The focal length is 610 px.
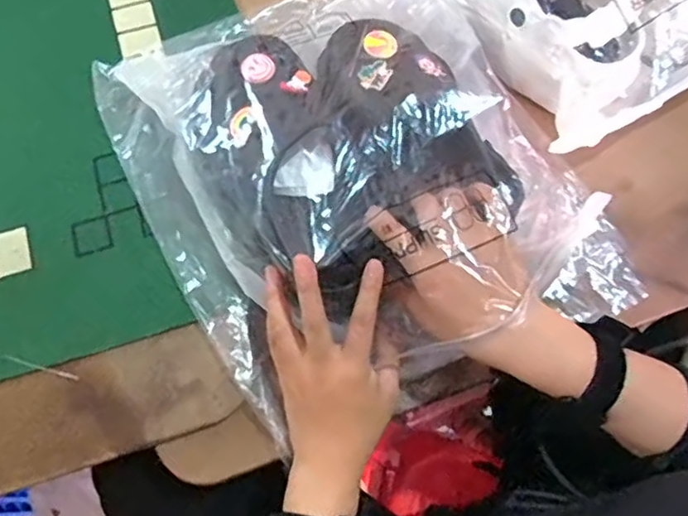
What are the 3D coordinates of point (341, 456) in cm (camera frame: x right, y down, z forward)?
(-0.2, 14.0, 44.5)

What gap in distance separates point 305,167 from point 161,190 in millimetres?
131

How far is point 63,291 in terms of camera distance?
49.5 centimetres

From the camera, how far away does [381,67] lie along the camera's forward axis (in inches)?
19.08

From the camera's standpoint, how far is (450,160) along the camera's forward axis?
0.44 metres

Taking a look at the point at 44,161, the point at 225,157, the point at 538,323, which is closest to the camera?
the point at 538,323

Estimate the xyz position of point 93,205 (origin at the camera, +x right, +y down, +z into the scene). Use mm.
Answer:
(-212, -45, 516)

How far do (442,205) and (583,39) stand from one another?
205 millimetres

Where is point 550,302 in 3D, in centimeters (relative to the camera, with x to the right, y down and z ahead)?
(17.2, 3.6, 51.5)

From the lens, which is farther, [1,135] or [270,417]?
[1,135]

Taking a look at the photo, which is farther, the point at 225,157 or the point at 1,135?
the point at 1,135

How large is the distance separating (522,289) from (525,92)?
233 millimetres

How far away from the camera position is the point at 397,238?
1.364 ft

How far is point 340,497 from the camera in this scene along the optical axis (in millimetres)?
435

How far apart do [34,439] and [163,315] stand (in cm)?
12.7

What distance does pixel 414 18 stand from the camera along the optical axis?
1.751 ft

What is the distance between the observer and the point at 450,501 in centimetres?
61.8

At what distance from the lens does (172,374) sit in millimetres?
478

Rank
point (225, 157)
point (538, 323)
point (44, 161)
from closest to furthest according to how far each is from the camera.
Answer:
point (538, 323) → point (225, 157) → point (44, 161)

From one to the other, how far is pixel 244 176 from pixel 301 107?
69 mm

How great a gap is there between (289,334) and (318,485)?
0.349 feet

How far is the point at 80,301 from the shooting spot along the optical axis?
1.619ft

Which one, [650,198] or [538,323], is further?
[650,198]
